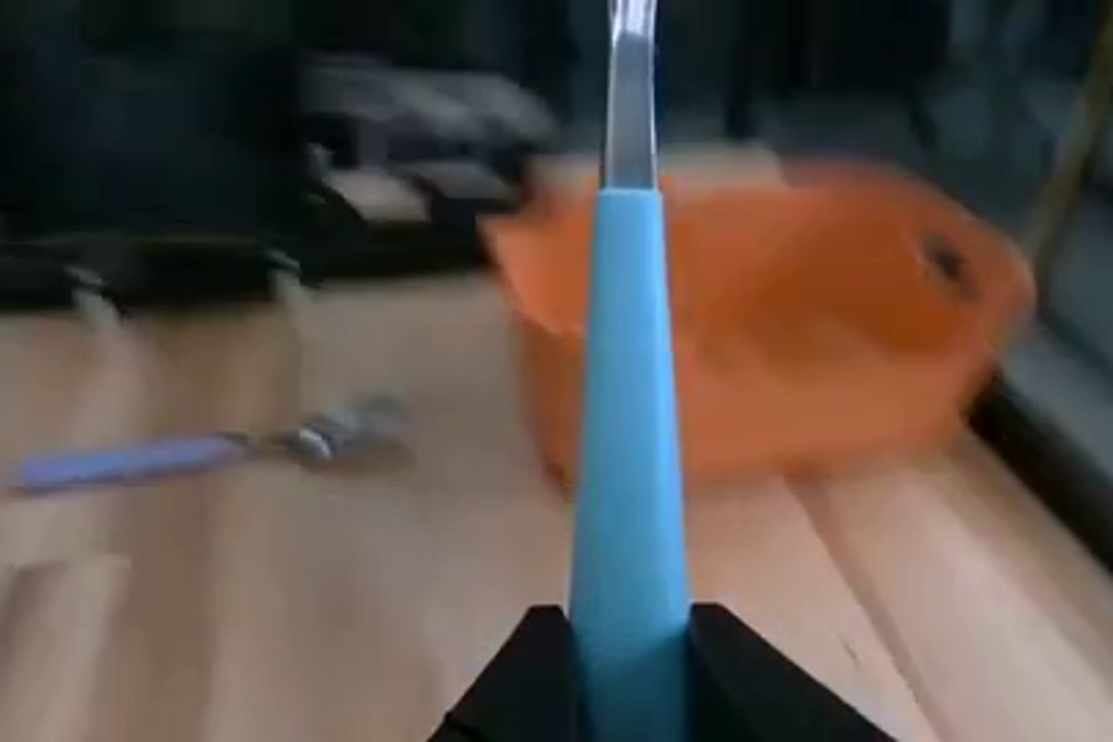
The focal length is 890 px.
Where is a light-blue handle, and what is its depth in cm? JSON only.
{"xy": [633, 589], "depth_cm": 10.0}
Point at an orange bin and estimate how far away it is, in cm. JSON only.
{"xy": [853, 289], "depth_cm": 44.4}
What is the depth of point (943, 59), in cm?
327.2
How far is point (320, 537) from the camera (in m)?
0.350
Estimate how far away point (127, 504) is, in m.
0.366
